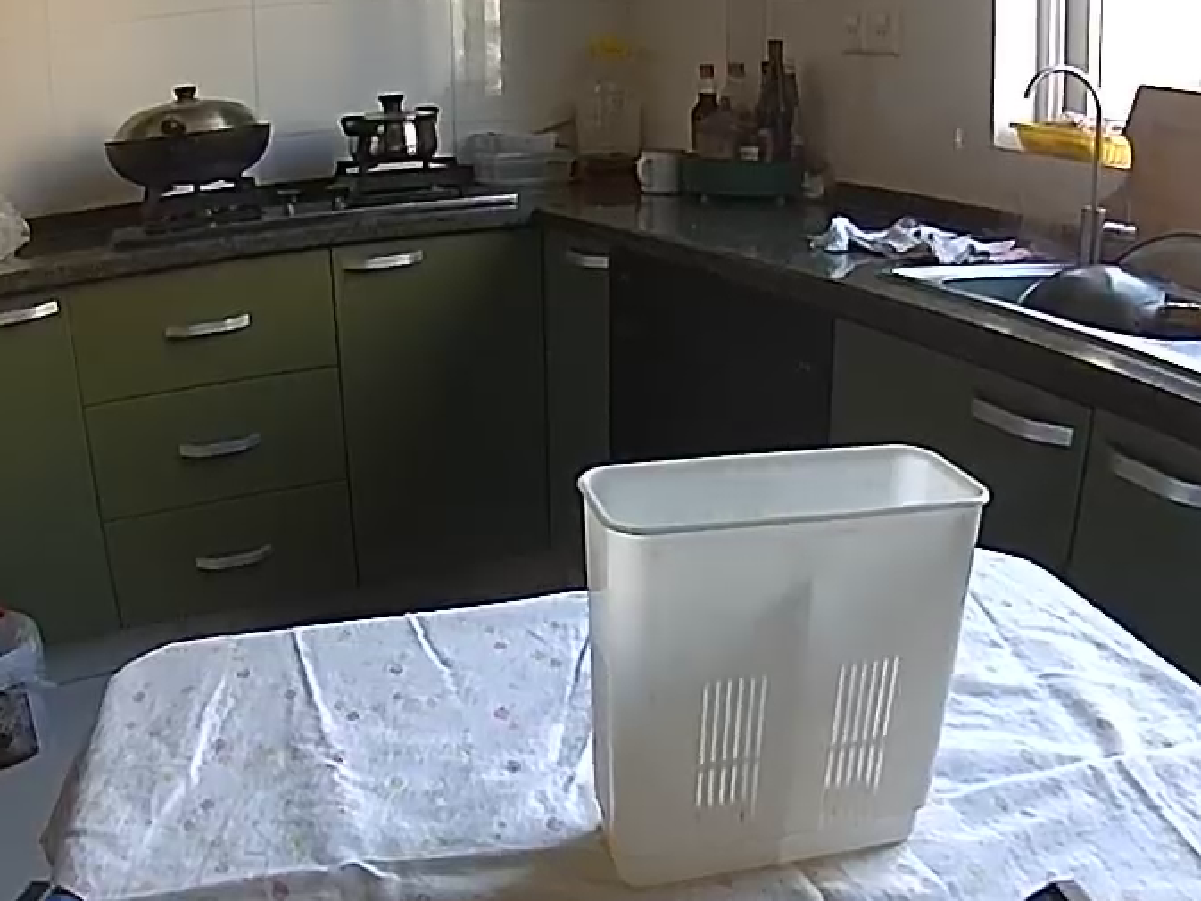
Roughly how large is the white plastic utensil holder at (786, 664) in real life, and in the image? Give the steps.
True size: about 16.5 cm
Edge pixels: (781, 451), (801, 861)
Size in the image = sqrt((801 - 781)^2 + (861 - 451)^2) = 410 px
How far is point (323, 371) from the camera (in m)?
1.932
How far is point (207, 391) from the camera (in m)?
1.861
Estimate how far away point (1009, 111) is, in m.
1.581
